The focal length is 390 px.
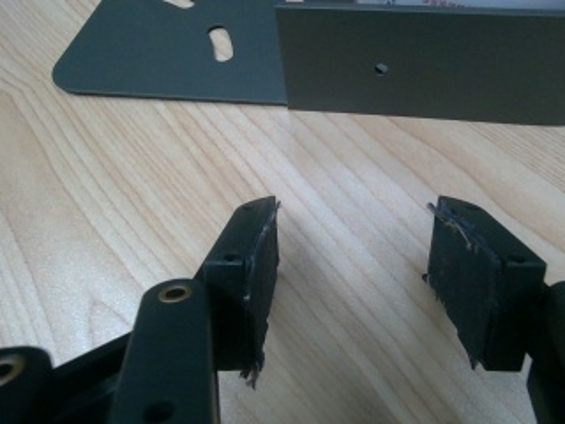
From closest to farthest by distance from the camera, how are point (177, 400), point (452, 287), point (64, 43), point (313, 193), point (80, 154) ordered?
1. point (177, 400)
2. point (452, 287)
3. point (313, 193)
4. point (80, 154)
5. point (64, 43)

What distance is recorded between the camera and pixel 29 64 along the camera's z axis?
6.91 inches

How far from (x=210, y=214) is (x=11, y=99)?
0.345 feet

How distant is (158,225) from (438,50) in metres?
0.102

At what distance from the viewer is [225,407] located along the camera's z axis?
0.314ft

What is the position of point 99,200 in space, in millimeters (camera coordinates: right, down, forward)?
(-60, -4, 133)

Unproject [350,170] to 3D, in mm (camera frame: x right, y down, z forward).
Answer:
(23, -14, 128)

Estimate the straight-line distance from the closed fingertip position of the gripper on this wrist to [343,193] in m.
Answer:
0.017

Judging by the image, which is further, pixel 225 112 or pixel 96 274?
pixel 225 112

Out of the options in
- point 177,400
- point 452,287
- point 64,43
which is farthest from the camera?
point 64,43

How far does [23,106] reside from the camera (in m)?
0.161

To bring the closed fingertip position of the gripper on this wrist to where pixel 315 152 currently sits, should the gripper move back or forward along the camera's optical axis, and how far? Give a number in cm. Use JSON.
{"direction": "forward", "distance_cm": 2.2}

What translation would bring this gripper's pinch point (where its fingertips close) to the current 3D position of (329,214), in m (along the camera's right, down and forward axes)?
(-0.004, -0.006, 0.009)

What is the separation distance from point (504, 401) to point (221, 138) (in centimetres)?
11.7

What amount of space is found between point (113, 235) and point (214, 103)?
0.202 ft

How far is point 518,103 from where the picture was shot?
12.3 cm

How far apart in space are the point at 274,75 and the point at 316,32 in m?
0.042

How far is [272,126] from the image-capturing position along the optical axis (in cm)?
14.2

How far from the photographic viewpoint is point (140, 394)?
0.149ft

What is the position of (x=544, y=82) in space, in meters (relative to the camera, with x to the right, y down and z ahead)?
(0.083, -0.041, 0.114)

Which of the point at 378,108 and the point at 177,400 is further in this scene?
the point at 378,108

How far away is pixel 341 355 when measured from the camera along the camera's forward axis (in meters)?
0.098

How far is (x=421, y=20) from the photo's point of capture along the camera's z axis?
104 millimetres

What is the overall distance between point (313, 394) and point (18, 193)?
118mm

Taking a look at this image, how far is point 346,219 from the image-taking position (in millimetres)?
118

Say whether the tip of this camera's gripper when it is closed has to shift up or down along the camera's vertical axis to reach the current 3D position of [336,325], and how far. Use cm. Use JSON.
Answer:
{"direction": "down", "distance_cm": 2.4}

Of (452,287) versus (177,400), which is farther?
(452,287)
